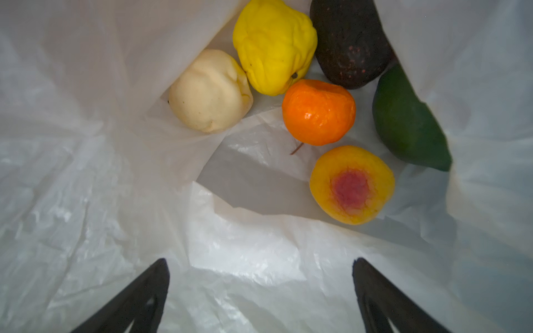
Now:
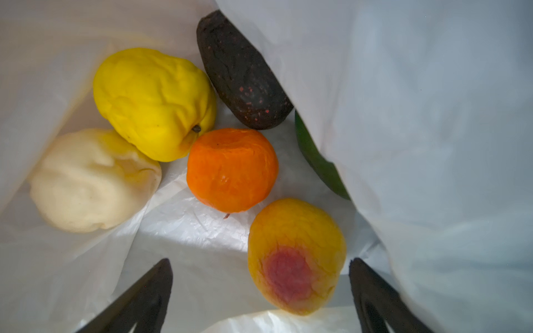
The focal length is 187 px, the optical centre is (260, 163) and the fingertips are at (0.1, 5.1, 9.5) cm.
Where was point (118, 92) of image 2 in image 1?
[260, 27]
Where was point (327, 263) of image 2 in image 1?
[381, 189]
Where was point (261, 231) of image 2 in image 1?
[334, 158]
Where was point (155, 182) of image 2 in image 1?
[246, 110]
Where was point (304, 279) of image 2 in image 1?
[362, 195]
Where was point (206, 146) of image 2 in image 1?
[310, 86]
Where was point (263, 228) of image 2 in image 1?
[336, 156]
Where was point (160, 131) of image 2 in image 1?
[281, 66]
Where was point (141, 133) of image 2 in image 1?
[267, 63]
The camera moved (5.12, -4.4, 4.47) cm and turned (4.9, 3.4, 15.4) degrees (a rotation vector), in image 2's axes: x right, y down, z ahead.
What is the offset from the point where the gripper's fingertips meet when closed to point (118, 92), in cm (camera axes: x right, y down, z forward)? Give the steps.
Same point in image 1: (260, 27)
Lens distortion: small
Without the rotation = (260, 27) rotated by (-4.9, -3.4, -15.4) degrees = (217, 55)
Parallax in x = 217 - 118 = 99 px
Pixels from centre = 217 - 260 = -43 px
Depth = (focal length · move right - pixels from centre · move ahead) / parallax = (187 · 5.12 - (-43) · 4.47) / 99 = (957.44 - (-192.21)) / 99 = 1149.65 / 99 = 11.6 cm
Right of the camera ≈ -8.8 cm
Down from the camera ≈ -4.1 cm
From the fingertips = (right, down, depth) - fingertips = (-8.8, -4.1, 11.6) - (0.1, 5.1, 9.5) = (-8.9, -9.2, 2.1) cm
Between the fingers? no
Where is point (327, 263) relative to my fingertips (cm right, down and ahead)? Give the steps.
Same point in image 1: (381, 189)
Lens distortion: small
Without the rotation = (381, 189) rotated by (-4.9, -3.4, -15.4) degrees = (371, 173)
Parallax in y = 173 - 263 = -90 px
Pixels from centre = 173 - 163 = 10 px
Depth = (focal length · move down - pixels from centre · move ahead) / parallax = (187 · (-4.4) - 10 · 4.47) / (-90) = (-822.8 - 44.7) / (-90) = -867.5 / (-90) = 9.6 cm
Right of the camera ≈ 3.5 cm
Down from the camera ≈ 4.8 cm
From the fingertips = (right, down, depth) - fingertips = (3.5, 4.8, 9.6) - (0.1, 5.1, 9.5) = (3.4, -0.3, 0.1) cm
Between the fingers? maybe
